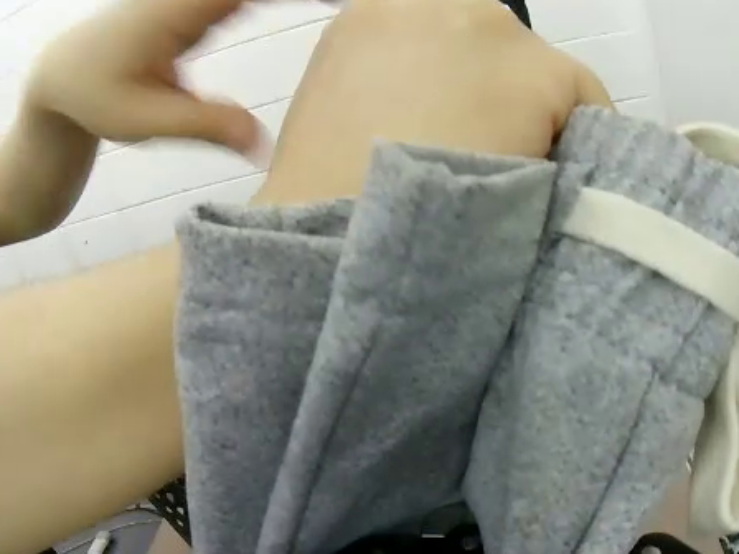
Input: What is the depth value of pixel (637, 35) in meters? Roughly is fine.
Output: 1.4 meters.
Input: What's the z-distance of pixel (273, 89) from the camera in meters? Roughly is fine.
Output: 1.6 meters.
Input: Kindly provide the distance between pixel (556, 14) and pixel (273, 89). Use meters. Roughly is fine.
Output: 0.8 meters.
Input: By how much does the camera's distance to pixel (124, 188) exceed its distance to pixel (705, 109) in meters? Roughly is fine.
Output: 0.3 meters.
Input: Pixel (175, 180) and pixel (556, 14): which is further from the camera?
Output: Pixel (175, 180).
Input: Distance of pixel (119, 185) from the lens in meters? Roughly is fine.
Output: 1.7 meters.
